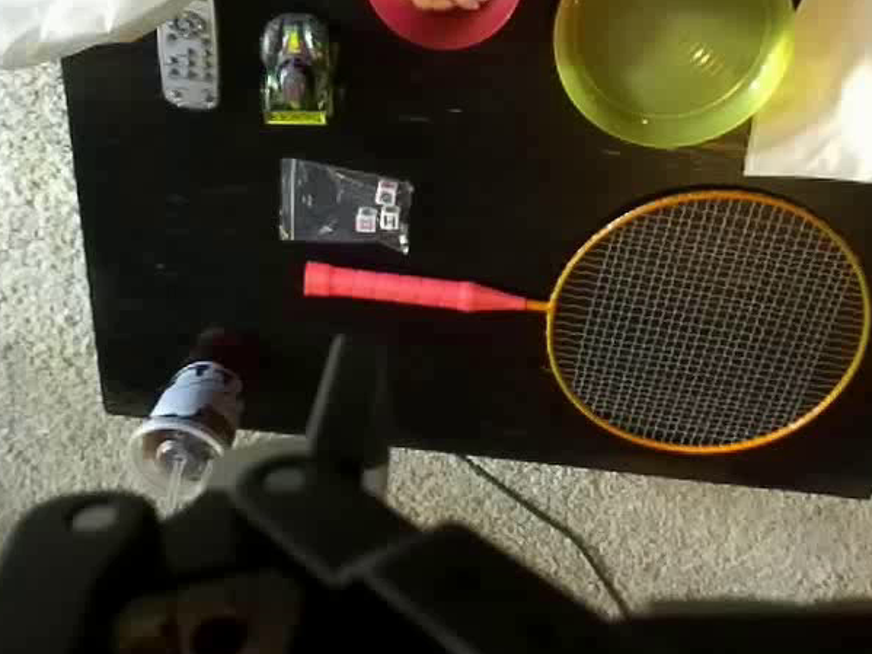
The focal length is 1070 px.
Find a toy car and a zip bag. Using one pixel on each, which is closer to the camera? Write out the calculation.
Toy car: pixel (296, 72), depth ≈ 84.9 cm
Zip bag: pixel (339, 206), depth ≈ 94.8 cm
Comparison: 84.9 < 94.8
Closer: toy car
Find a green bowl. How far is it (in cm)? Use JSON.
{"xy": [671, 34], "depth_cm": 84.9}
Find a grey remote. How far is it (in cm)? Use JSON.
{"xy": [191, 58], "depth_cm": 86.7}
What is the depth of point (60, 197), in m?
1.453
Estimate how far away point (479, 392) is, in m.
1.064
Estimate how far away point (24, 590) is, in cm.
9.8
